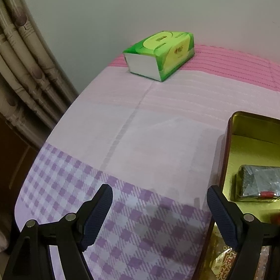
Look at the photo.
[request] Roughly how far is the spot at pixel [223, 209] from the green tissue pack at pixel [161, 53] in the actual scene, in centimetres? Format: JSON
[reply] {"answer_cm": 25.3}
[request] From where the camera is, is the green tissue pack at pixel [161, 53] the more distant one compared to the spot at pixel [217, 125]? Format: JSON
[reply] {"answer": true}
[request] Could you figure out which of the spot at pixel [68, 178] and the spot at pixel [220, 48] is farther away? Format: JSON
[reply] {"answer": "spot at pixel [220, 48]"}
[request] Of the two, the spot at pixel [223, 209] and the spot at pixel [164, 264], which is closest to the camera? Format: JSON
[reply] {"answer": "spot at pixel [223, 209]"}
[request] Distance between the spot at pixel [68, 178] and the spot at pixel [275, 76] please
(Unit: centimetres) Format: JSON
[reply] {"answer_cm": 45.3}
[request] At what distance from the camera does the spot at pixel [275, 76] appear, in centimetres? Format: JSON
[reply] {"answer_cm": 21.0}
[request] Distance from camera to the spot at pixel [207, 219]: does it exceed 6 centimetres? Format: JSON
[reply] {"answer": true}
